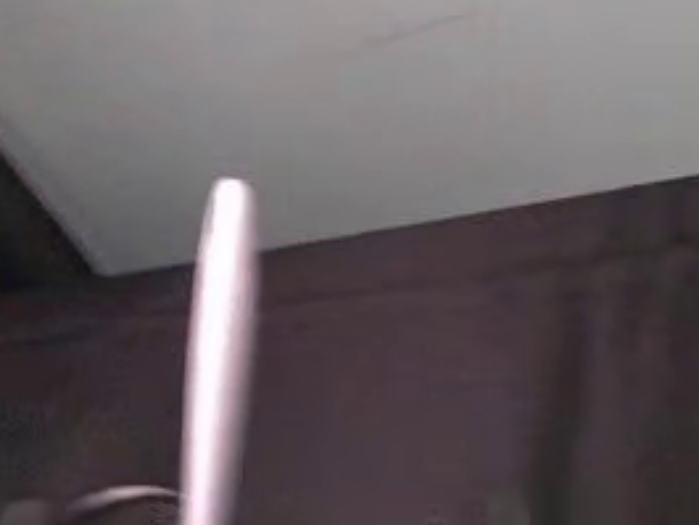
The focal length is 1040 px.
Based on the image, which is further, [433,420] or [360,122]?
[360,122]

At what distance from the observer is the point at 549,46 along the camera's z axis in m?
0.76

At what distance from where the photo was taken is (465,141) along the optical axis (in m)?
0.84

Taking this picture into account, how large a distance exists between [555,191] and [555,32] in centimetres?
14.7

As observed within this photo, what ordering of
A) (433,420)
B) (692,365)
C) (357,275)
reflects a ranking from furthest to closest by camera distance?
(357,275), (433,420), (692,365)

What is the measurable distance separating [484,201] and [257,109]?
20.4cm

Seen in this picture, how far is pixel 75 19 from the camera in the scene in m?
0.87

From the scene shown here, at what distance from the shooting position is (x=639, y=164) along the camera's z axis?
0.82 meters

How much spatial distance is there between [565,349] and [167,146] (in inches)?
24.65

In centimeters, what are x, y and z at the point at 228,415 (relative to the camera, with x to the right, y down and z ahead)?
(-2.6, 3.2, 22.3)

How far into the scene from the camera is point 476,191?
0.88 m

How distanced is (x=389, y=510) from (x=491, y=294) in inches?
3.81

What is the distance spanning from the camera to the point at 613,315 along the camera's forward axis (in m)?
0.39

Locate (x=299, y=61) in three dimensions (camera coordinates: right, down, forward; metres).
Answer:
(-0.041, -0.163, 0.834)

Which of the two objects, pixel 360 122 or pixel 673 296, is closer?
pixel 673 296

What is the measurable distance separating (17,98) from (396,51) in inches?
15.64

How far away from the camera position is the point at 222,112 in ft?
2.95

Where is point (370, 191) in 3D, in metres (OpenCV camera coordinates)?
(0.017, -0.063, 0.913)

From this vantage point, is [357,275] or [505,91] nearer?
[357,275]

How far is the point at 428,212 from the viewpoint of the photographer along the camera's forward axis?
909mm

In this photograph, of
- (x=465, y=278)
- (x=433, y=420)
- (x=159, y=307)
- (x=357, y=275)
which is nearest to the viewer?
(x=433, y=420)

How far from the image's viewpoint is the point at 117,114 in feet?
3.09

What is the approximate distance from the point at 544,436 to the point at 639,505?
4.3 cm
